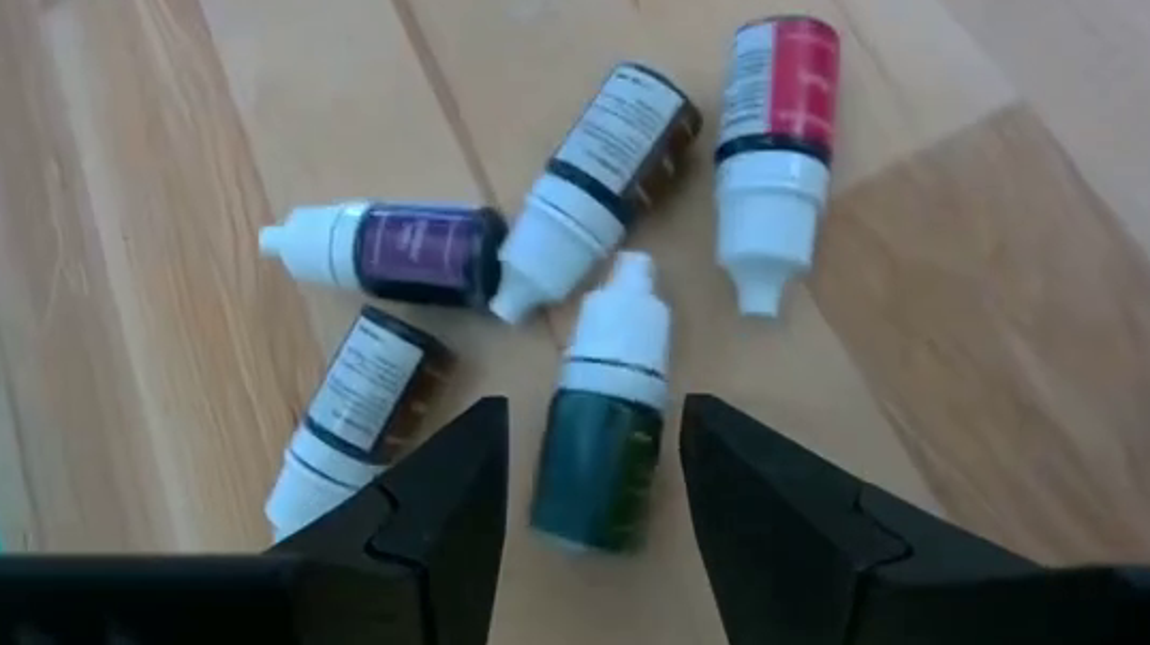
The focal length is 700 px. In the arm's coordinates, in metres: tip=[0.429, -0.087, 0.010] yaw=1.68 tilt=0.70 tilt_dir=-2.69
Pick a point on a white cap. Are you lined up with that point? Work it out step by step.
White cap: pixel (772, 182)
Going straight down, the gripper lands at: (601, 430)
Offset right in the picture: about 0.029 m
Offset up in the picture: about 0.036 m
Picture right, in the arm's axes = (cos(yaw), sin(yaw)) = (cos(1.68), sin(1.68)) = (-0.109, 0.994)
Picture up, in the arm's axes = (-sin(yaw), cos(yaw)) = (-0.994, -0.109)
Move = offset right * picture right + offset up * picture up = 0.029 * (-0.109, 0.994) + 0.036 * (-0.994, -0.109) = (-0.039, 0.025) m
New position = tip + move = (0.429, -0.087) + (-0.039, 0.025) = (0.390, -0.062) m
Distance to move = sqrt((-0.039)^2 + 0.025^2) = 0.046 m
Lined up (within 0.02 m)? 0.046 >= 0.02, so no
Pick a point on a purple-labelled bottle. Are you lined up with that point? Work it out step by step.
Purple-labelled bottle: pixel (400, 250)
Going straight down, the gripper lands at: (601, 430)
Offset right in the picture: about -0.033 m
Offset up in the picture: about 0.032 m
Picture right, in the arm's axes = (cos(yaw), sin(yaw)) = (cos(1.68), sin(1.68)) = (-0.109, 0.994)
Picture up, in the arm's axes = (-sin(yaw), cos(yaw)) = (-0.994, -0.109)
Move = offset right * picture right + offset up * picture up = -0.033 * (-0.109, 0.994) + 0.032 * (-0.994, -0.109) = (-0.028, -0.036) m
New position = tip + move = (0.429, -0.087) + (-0.028, -0.036) = (0.401, -0.123) m
Distance to move = sqrt((-0.028)^2 + (-0.036)^2) = 0.046 m
Lined up (within 0.02 m)? 0.046 >= 0.02, so no
